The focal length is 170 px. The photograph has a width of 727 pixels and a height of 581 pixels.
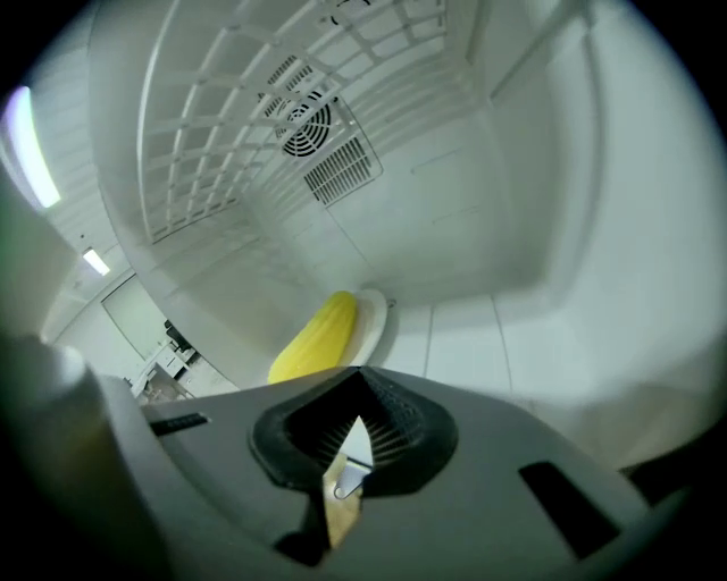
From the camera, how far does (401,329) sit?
0.185 m

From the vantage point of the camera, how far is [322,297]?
0.331 m

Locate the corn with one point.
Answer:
[315, 338]

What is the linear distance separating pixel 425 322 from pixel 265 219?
295 millimetres

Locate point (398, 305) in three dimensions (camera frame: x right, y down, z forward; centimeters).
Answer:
(4.6, 2.3, 22.0)

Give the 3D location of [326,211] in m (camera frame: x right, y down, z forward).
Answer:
(-0.050, -0.105, 0.221)

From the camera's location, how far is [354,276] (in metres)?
0.268

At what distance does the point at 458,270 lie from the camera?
0.192m

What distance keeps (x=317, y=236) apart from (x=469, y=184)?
0.686 feet

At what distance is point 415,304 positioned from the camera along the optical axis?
0.205 m

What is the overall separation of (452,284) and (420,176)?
0.128m

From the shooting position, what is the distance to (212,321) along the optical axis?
0.191m

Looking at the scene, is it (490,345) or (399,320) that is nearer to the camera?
(490,345)

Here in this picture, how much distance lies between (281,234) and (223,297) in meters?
0.139

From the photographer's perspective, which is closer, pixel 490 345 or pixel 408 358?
pixel 490 345

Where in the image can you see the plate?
(373, 317)

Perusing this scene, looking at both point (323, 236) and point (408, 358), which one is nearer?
point (408, 358)

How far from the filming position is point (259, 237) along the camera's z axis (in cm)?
26.7

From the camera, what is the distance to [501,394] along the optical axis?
3.41 inches
